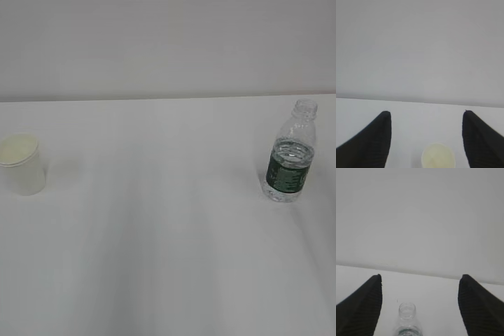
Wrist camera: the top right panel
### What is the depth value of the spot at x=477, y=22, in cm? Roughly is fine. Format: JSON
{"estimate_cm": 47}

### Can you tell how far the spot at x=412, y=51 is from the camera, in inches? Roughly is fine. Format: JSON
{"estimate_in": 21}

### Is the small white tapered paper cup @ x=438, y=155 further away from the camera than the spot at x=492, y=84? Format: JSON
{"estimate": false}

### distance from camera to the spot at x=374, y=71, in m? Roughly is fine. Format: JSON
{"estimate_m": 0.57}

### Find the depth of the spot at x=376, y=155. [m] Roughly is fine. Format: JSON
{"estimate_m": 0.09}

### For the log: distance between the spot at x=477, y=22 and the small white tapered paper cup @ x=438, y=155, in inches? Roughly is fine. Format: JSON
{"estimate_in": 14}

